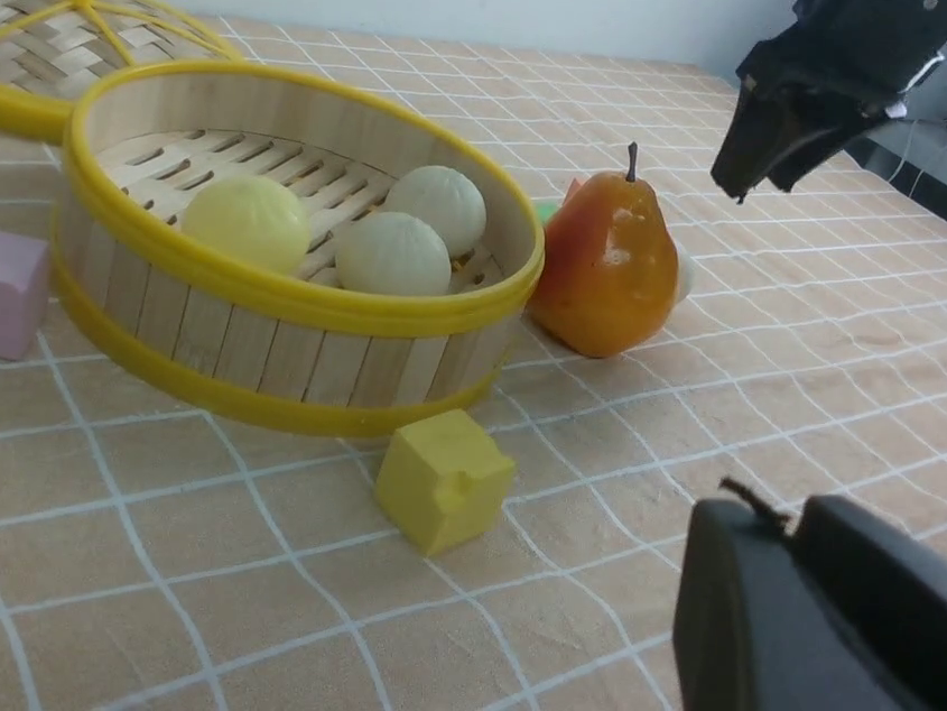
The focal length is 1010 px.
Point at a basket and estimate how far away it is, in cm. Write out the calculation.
Pixel: (314, 359)
Edge pixels: (67, 178), (514, 327)
Apparent size = sqrt((514 - 67)^2 + (327 - 178)^2) = 471 px
Real size ≈ 19.3 cm
Depth = focal length * real size / apparent size = 1010 * 19.3 / 471 = 41.4 cm
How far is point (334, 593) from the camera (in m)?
0.34
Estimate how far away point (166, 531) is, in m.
0.34
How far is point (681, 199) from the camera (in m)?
0.77
